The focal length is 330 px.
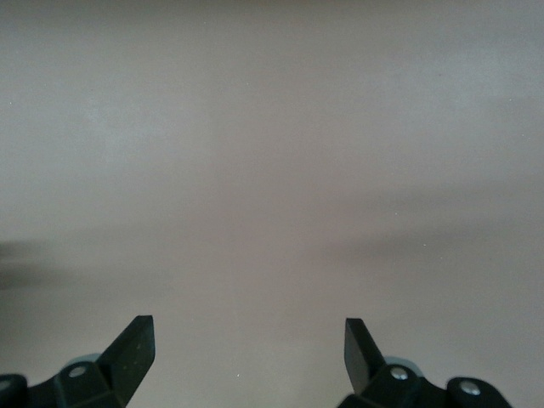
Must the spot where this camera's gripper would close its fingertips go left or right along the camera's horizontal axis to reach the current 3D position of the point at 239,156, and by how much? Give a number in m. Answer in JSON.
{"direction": "left", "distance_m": 0.048}

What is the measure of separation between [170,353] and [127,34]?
56.1cm

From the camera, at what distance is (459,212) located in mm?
574

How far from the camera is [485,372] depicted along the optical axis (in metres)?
0.627

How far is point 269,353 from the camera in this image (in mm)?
617

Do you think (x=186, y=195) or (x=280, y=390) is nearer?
(x=186, y=195)

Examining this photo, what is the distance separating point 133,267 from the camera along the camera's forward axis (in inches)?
23.09

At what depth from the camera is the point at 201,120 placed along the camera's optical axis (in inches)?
21.43

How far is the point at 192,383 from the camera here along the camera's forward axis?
626 millimetres

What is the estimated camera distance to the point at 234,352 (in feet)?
2.021

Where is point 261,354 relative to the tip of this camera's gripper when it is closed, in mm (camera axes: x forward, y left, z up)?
(453, 13, -220)

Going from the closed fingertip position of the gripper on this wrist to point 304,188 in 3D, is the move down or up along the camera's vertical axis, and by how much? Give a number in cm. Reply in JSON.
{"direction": "up", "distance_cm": 8.9}

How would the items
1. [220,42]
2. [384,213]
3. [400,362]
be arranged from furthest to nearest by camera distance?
[400,362]
[384,213]
[220,42]

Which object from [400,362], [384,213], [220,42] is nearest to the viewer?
[220,42]

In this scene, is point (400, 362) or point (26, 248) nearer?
point (26, 248)

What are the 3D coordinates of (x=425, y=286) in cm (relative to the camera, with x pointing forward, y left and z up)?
(59.7, -27.6, -14.9)

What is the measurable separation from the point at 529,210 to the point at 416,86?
29.9 centimetres

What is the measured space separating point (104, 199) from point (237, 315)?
313mm

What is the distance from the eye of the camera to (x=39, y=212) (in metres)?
0.568

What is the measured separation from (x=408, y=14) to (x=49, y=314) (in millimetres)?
808

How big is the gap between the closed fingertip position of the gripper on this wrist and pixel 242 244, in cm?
41.9

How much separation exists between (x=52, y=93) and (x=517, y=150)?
0.785 m

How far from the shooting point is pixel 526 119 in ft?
1.797

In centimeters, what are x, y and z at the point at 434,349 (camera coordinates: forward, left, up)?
(61.8, -30.4, -27.4)

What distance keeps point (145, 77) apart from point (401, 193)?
1.541ft

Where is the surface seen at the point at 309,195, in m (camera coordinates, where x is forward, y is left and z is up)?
(0.567, -0.061, 0.018)
